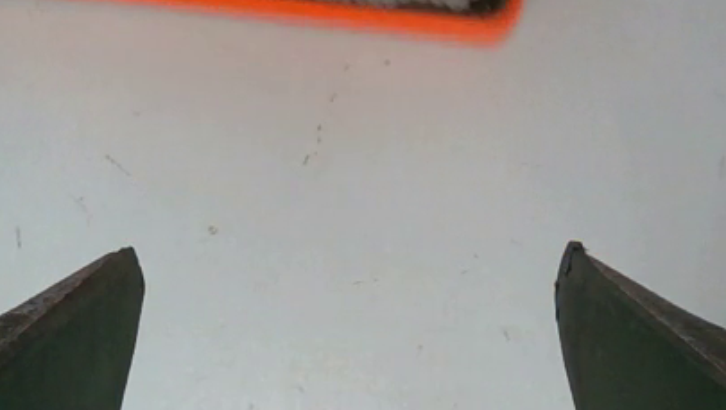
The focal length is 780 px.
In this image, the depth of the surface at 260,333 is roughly 368 millimeters.
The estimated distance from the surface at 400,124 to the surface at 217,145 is 87 millimeters.
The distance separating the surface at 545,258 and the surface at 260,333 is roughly 136 millimeters.
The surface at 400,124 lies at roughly 348 millimeters from the camera.
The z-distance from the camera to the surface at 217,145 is 364 millimeters.
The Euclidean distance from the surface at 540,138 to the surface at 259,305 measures 151 millimeters.
